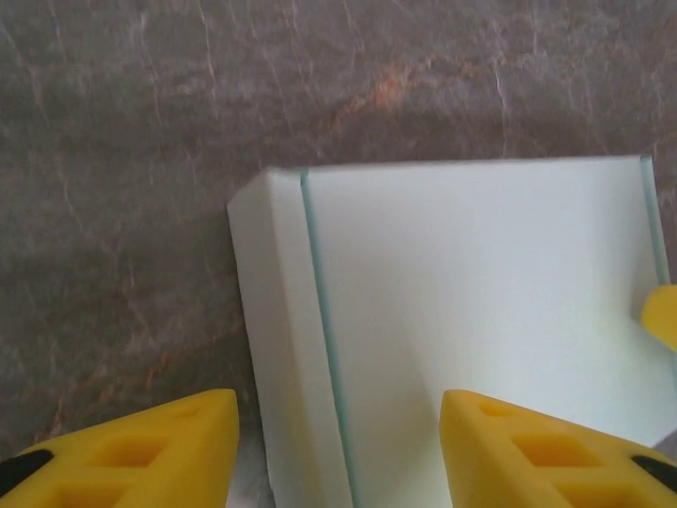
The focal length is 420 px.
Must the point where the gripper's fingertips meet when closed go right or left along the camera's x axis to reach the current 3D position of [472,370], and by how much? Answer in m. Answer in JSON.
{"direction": "right", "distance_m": 0.034}

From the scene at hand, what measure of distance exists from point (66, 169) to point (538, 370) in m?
0.135

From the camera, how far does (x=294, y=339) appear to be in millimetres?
82

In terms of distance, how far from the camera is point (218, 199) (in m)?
0.116

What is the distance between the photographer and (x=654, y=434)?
142 millimetres

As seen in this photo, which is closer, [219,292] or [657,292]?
[219,292]

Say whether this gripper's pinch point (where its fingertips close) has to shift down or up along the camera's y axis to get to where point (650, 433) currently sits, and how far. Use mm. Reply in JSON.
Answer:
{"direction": "down", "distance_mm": 26}

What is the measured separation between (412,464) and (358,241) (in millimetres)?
51

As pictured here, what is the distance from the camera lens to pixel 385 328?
0.304ft

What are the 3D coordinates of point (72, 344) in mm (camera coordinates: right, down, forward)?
(-61, 21, 97)

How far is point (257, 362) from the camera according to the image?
0.360 feet

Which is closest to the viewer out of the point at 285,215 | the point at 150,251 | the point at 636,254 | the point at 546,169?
the point at 285,215

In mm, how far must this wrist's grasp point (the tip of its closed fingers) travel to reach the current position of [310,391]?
14

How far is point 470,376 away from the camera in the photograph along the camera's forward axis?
0.104m

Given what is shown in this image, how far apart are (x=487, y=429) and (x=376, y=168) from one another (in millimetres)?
58

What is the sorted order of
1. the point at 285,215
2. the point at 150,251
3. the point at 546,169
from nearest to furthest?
the point at 285,215 → the point at 150,251 → the point at 546,169

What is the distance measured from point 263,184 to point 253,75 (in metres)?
0.055

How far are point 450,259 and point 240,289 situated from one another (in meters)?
0.056

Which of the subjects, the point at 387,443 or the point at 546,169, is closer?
the point at 387,443

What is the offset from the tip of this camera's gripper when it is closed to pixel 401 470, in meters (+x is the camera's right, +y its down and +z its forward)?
(0.014, 0.013, -0.002)

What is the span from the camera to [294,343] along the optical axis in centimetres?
8.3

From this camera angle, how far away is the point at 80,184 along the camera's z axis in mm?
100

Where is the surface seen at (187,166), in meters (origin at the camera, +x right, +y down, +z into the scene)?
(-0.040, -0.024, 0.113)

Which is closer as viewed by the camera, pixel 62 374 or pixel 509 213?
pixel 62 374

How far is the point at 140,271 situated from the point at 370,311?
0.060 metres

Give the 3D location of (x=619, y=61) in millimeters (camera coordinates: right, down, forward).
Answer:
(161, -109, 232)

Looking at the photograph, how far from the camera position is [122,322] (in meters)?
0.103
